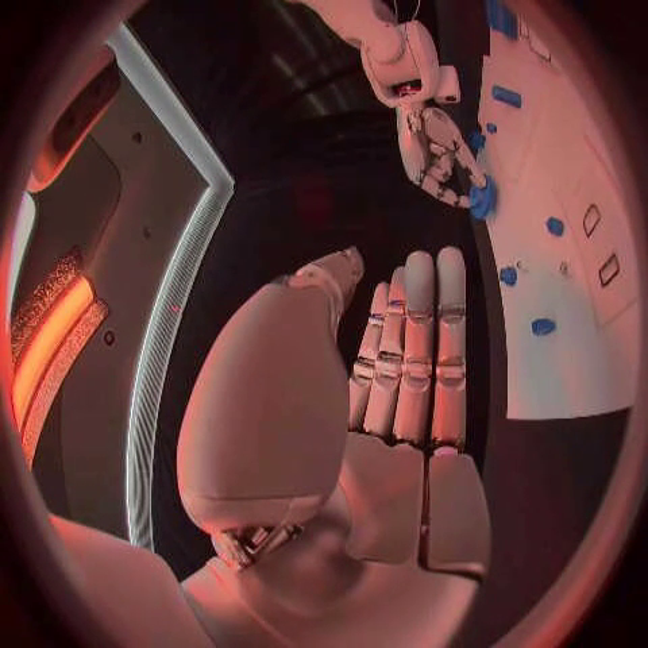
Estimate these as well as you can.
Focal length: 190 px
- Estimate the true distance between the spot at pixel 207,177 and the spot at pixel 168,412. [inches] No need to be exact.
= 56
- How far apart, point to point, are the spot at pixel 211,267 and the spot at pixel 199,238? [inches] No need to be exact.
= 11
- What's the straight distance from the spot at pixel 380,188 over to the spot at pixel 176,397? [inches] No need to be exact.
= 54
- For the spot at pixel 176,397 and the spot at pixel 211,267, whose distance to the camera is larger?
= spot at pixel 211,267
